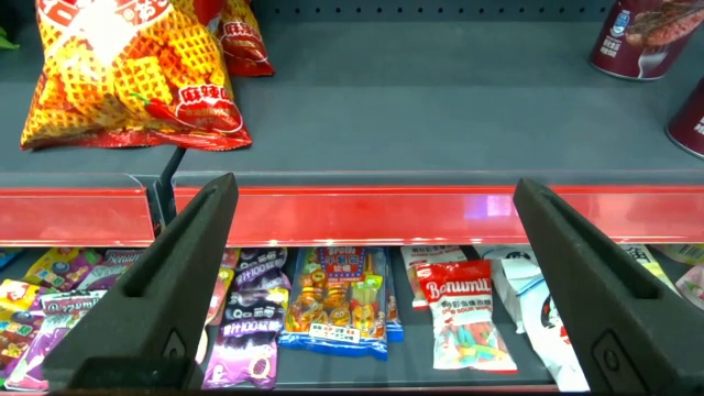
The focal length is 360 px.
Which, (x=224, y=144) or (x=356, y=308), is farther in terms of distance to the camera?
(x=356, y=308)

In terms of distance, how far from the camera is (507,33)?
1.392 ft

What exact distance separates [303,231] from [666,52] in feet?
1.182

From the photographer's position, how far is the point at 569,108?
308mm

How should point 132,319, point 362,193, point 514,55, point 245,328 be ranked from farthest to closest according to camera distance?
point 245,328 > point 514,55 > point 362,193 > point 132,319

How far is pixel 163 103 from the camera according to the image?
0.820 ft

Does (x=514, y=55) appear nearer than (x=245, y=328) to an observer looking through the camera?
Yes

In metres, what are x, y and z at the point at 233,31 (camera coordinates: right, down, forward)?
(-0.109, -0.160, 0.333)

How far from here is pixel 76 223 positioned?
0.249 metres

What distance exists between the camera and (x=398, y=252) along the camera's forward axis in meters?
0.684

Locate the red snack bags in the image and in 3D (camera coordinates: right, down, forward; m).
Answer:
[121, 76], at (-0.159, -0.087, 0.247)

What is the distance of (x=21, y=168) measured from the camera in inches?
9.64

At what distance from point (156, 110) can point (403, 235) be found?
0.634 feet

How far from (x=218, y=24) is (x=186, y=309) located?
31.8cm

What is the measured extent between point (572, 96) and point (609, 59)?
2.77 inches

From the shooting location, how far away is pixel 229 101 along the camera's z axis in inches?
10.24

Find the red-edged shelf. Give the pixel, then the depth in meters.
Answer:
[441,110], 0.304 meters

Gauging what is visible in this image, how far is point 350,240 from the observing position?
0.831 ft

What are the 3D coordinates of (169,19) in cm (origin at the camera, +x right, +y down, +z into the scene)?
(-13.2, -13.4, 26.1)
